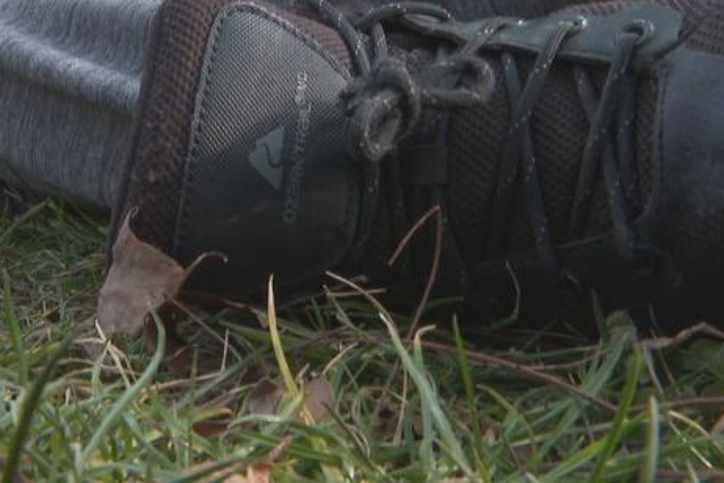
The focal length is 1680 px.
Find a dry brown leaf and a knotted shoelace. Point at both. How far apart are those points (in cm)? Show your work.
Dry brown leaf: at (135, 283), depth: about 60.4 cm
Knotted shoelace: at (474, 85), depth: about 62.6 cm
Gap in the image plane: about 14.4 cm
Depth gap = 62.6 - 60.4 = 2.2 cm
Straight-line distance = sqrt(gap in the image plane^2 + depth gap^2) = sqrt(14.4^2 + 2.2^2) = 14.6 cm
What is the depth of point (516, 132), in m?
0.623
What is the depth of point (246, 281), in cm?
62.6
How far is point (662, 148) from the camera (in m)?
0.593
